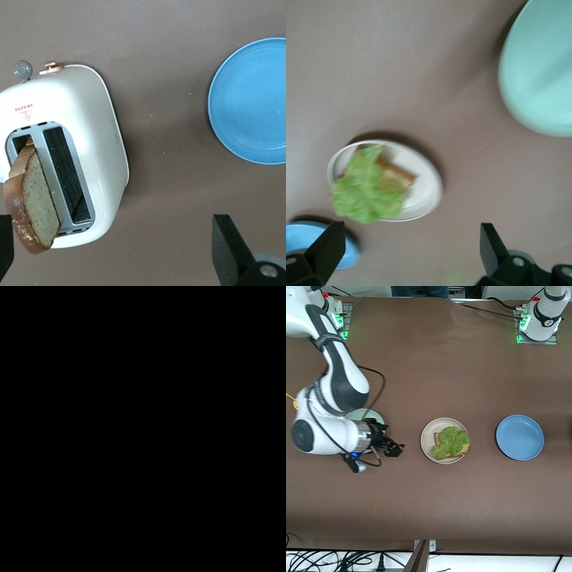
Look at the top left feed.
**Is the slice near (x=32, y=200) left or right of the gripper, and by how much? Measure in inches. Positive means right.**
-4

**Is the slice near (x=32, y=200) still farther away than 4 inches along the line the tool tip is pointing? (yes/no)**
Yes.

